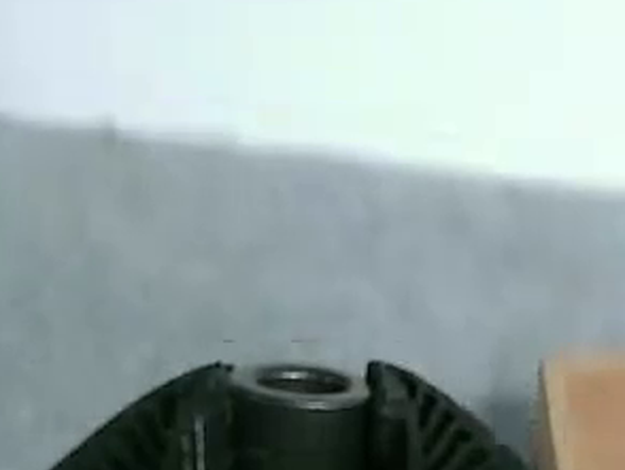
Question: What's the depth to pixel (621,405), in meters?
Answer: Approximately 0.282 meters.

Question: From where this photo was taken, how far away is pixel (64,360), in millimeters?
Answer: 345 millimeters, roughly.

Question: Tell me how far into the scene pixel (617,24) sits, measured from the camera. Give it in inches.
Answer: Depth: 16.3 inches.

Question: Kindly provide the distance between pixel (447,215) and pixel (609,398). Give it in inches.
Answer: Best guess: 6.4 inches.

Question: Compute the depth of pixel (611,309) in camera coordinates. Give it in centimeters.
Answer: That's 36.8 centimeters.

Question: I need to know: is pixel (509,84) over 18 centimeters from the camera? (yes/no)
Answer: yes

